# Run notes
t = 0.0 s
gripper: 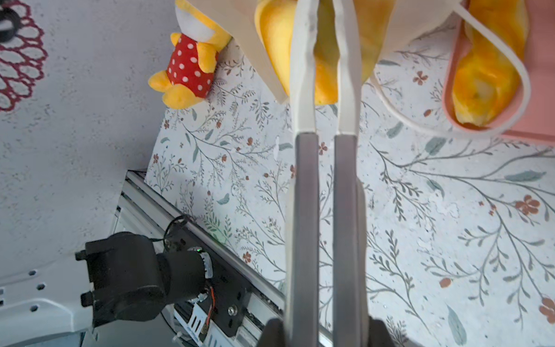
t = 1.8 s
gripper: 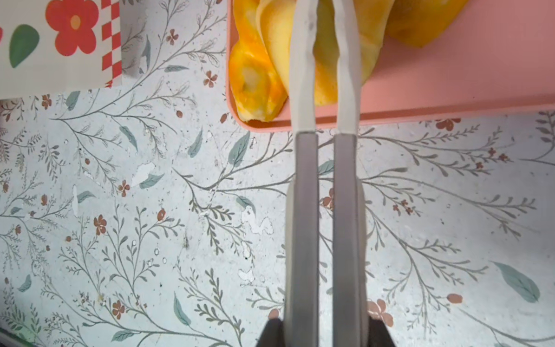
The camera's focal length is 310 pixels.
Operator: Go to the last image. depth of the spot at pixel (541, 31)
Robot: 14.8 cm
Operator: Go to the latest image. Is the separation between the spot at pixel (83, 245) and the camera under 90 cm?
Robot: Yes
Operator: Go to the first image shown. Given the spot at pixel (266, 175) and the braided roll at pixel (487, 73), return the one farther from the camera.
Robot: The spot at pixel (266, 175)
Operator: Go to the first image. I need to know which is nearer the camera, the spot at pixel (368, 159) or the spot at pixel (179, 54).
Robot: The spot at pixel (368, 159)
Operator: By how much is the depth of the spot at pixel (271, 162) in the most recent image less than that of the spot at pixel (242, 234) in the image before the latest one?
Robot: 20.2 cm
